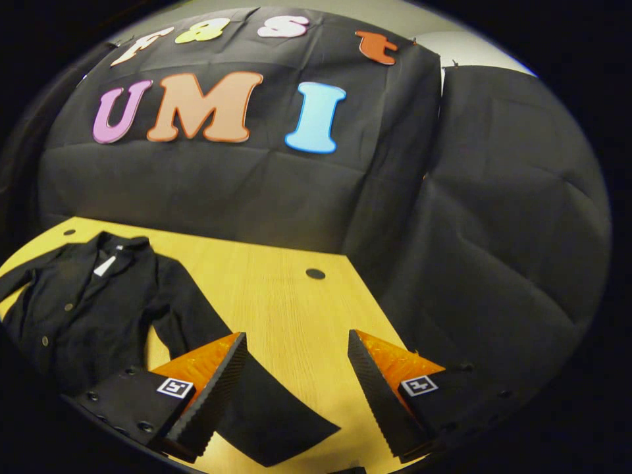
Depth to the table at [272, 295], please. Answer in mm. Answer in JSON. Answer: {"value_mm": 408}
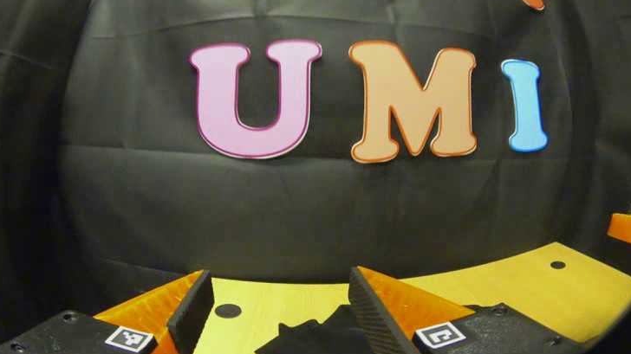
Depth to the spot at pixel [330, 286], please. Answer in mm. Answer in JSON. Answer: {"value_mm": 586}
